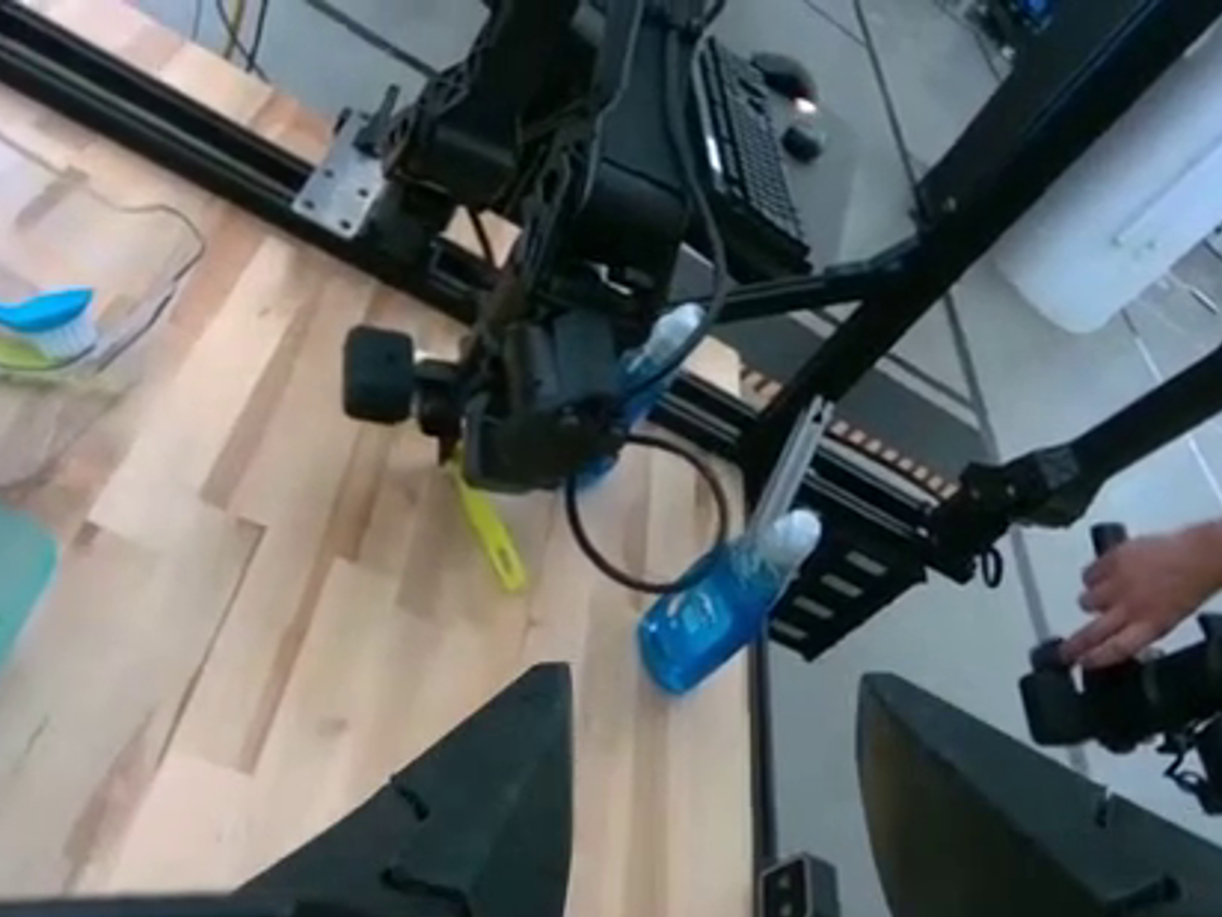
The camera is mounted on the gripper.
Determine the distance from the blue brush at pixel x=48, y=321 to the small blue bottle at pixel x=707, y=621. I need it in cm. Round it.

I'd say 44cm.

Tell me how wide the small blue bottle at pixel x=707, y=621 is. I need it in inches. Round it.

About 2in.

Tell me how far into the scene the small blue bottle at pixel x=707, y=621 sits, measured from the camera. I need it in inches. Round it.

25in or so.

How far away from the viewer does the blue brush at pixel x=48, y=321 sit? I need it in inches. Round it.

22in, roughly.

